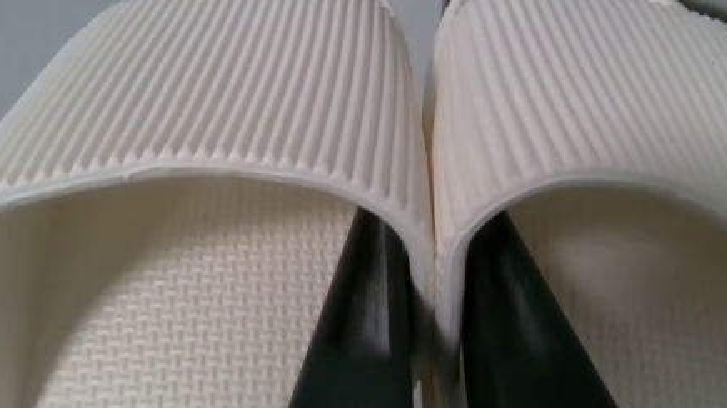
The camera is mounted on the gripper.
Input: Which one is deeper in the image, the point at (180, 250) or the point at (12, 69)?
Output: The point at (12, 69).
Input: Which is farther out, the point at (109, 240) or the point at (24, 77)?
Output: The point at (24, 77).
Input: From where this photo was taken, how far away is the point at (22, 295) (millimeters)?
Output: ~120 mm.
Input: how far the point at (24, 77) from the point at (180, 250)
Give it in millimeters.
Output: ~837 mm.
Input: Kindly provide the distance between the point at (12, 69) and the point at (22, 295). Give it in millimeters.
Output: ~854 mm.
